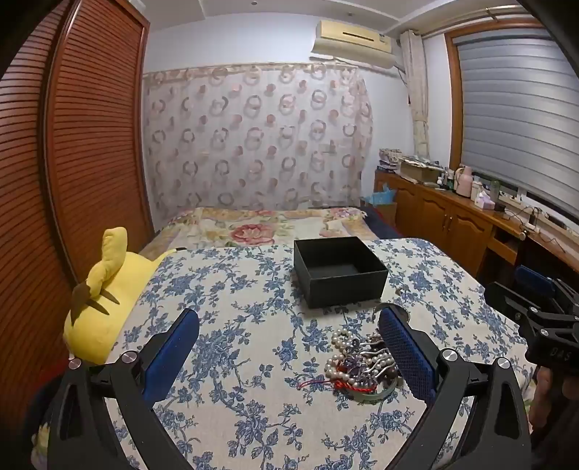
**Give the range difference of the point at x=320, y=203 relative to the point at x=341, y=239. Tell me briefly.**
About 6.3 feet further away.

**Give the range difference of the point at x=443, y=87 relative to the point at x=199, y=235. Tell me briefly.**
About 0.8 feet further away.

**Give the range difference of the point at x=442, y=116 relative to the point at x=209, y=426. Tell me briefly.**
About 4.7 feet further away.

**Find the distance between the point at x=356, y=147 and the camera. Tell me briefly.**
About 7.0 feet from the camera.

**Determine the distance from the point at x=199, y=235 to the point at x=356, y=147. Tell me briefly.**
approx 5.9 feet

**The point at x=443, y=87 and the point at x=320, y=203: distance? Tell me briefly.**
Straight line: 6.1 feet.

